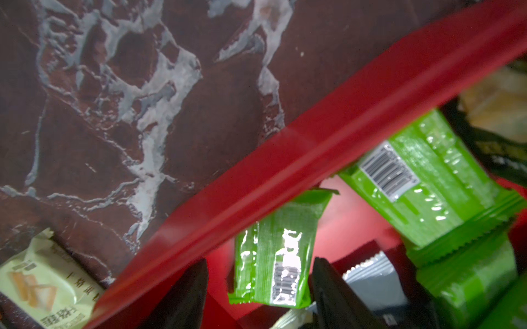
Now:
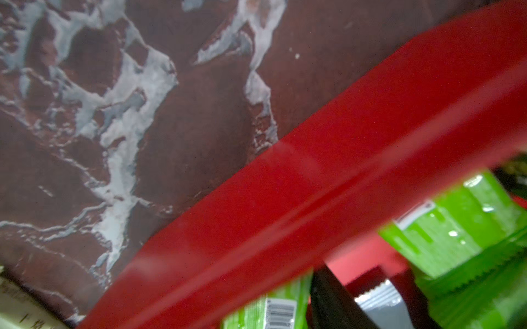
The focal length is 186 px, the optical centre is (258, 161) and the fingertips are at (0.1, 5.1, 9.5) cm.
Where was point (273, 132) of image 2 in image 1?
[280, 119]
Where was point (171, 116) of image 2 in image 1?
[196, 105]
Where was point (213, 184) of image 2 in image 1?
[229, 164]
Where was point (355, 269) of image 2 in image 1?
[352, 242]
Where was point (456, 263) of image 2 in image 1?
[440, 233]
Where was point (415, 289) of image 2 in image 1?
[406, 260]
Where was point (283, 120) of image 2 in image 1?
[289, 109]
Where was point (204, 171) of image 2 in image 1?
[222, 152]
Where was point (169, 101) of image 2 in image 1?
[195, 92]
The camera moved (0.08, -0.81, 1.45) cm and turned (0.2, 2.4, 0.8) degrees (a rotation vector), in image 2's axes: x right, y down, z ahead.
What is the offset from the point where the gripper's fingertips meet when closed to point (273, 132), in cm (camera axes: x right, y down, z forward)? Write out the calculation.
Match in image 1: (280, 119)
Lens distortion: small
Corrected for the turn = (280, 119) rotated by (-0.2, -2.4, -0.8) degrees = (272, 120)
Parallax in y = 120 - 132 = -12 px
Pixels from centre = 120 - 161 = -41 px
Depth = (focal length * move down - pixels from centre * move ahead) / parallax = (186 * (-0.81) - (-41) * 1.45) / (-12) = (-150.66 - (-59.45)) / (-12) = -91.21 / (-12) = 7.6 cm
Right of the camera = (x - centre x) * depth / focal length = (273 - 258) * 7.6 / 186 = 0.6 cm
Down from the camera = (y - centre y) * depth / focal length = (132 - 161) * 7.6 / 186 = -1.2 cm
Offset = (right, down, depth) - fingertips = (0.6, -1.2, 7.6) - (0.1, 5.1, 9.5) = (0.5, -6.3, -1.9) cm
Would the fingertips close on that exact spot? no
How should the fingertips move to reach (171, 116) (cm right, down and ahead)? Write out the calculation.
Match in image 1: (196, 105)
Lens distortion: small
Corrected for the turn = (196, 105) rotated by (-0.2, -2.4, -0.8) degrees = (186, 106)
Parallax in x = 186 - 171 = 15 px
Pixels from centre = 186 - 258 = -72 px
Depth = (focal length * move right - pixels from centre * move ahead) / parallax = (186 * 0.08 - (-72) * 1.45) / 15 = (14.88 - (-104.4)) / 15 = 119.28 / 15 = 8.0 cm
Right of the camera = (x - centre x) * depth / focal length = (171 - 258) * 8.0 / 186 = -3.7 cm
Down from the camera = (y - centre y) * depth / focal length = (116 - 161) * 8.0 / 186 = -1.9 cm
Offset = (right, down, depth) - fingertips = (-3.7, -1.9, 8.0) - (0.1, 5.1, 9.5) = (-3.8, -7.0, -1.5) cm
Would the fingertips close on that exact spot? no
